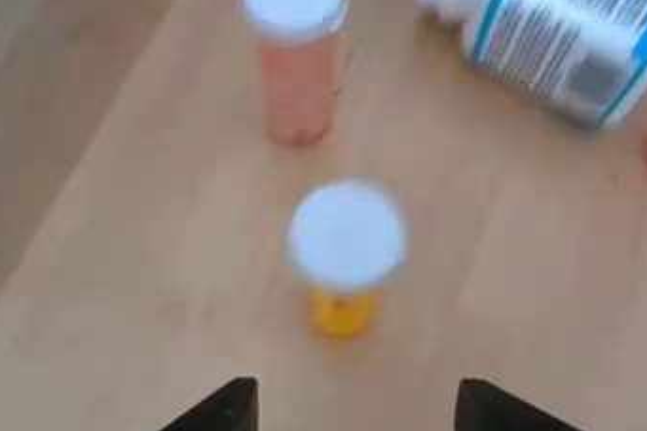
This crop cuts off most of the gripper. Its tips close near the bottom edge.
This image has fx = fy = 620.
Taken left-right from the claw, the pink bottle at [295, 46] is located 1.1 centimeters left.
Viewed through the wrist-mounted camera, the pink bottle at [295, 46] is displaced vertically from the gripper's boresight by 6.6 centimeters up.
